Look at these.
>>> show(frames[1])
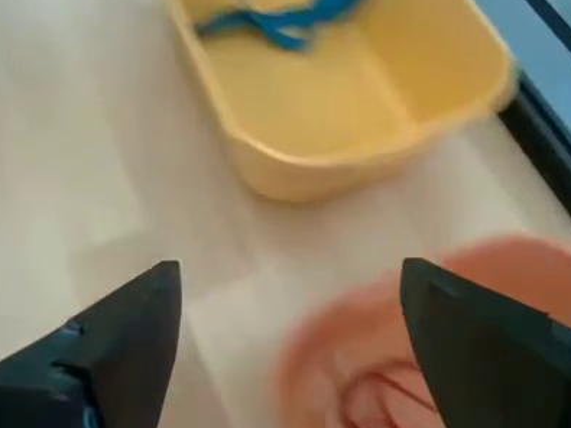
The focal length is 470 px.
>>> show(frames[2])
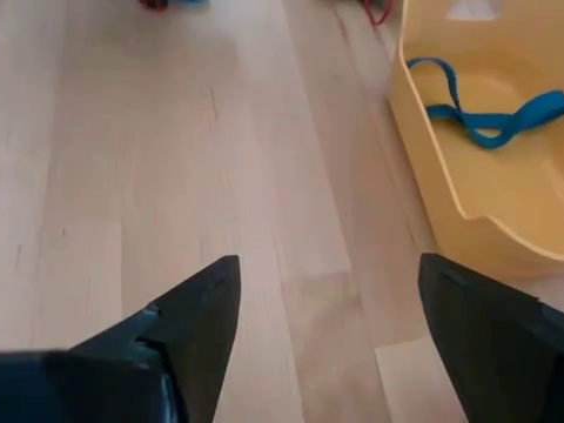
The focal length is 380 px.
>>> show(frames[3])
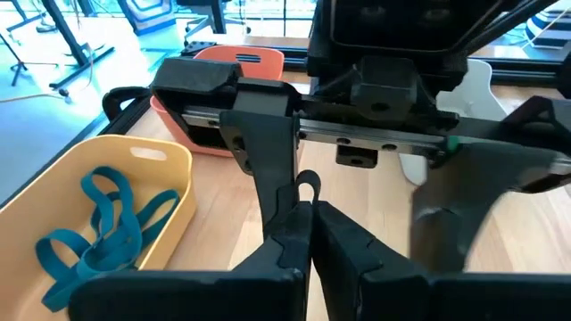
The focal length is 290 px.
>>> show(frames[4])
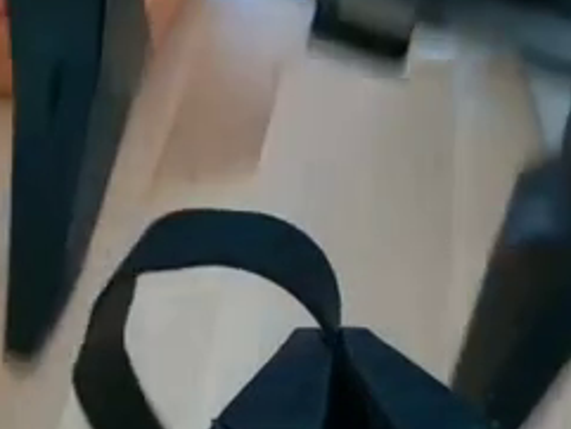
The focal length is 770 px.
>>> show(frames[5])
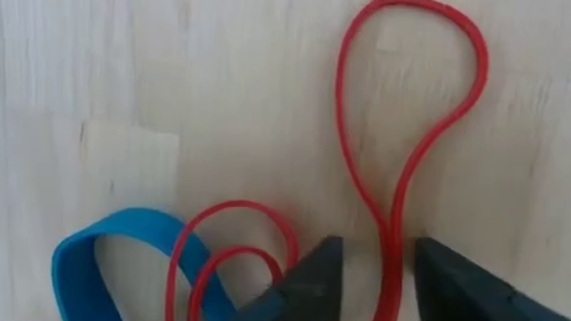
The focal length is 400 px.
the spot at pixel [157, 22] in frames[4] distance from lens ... 399 mm.
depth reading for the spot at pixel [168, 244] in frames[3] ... 284 mm.
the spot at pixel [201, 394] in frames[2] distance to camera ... 76 mm.
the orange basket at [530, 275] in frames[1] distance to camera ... 218 mm.
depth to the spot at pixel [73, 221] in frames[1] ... 251 mm.
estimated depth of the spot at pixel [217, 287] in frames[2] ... 83 mm.
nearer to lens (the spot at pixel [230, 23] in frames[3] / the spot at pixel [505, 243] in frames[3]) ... The spot at pixel [505, 243] in frames[3].
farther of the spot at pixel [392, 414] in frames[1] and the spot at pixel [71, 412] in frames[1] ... The spot at pixel [392, 414] in frames[1].
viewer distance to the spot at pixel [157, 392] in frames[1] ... 84 mm.
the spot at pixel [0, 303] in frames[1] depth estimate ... 229 mm.
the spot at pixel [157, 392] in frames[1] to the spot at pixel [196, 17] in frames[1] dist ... 282 mm.
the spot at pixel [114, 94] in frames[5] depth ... 101 mm.
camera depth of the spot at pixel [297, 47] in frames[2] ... 328 mm.
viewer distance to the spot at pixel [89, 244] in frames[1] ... 249 mm.
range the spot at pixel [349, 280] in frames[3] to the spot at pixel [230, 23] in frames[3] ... 3119 mm.
